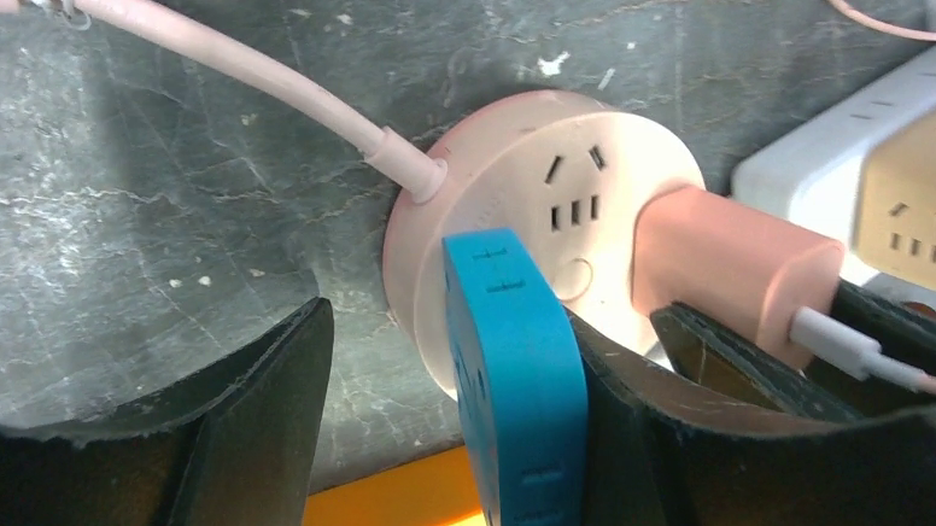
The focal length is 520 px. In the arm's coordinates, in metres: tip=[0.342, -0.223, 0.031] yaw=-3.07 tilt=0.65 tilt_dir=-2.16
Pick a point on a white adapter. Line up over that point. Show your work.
White adapter: pixel (562, 162)
Going straight down, the gripper lands at: (430, 310)
Offset right in the image ≈ 0.033 m
Offset up in the image ≈ 0.043 m
Image right, in the arm's axes = (cos(yaw), sin(yaw)) = (cos(-3.07), sin(-3.07)) = (-0.997, -0.072)
Image up, in the arm's axes = (-sin(yaw), cos(yaw)) = (0.072, -0.997)
Move = offset right × image right + offset up × image up = 0.033 × (-0.997, -0.072) + 0.043 × (0.072, -0.997) = (-0.030, -0.045) m
Target = tip + move = (0.342, -0.223) + (-0.030, -0.045) = (0.312, -0.268) m
Length of the move = √((-0.030)² + (-0.045)²) = 0.054 m
Lined up before moving (within 0.02 m)? 0.054 ≥ 0.02, so no
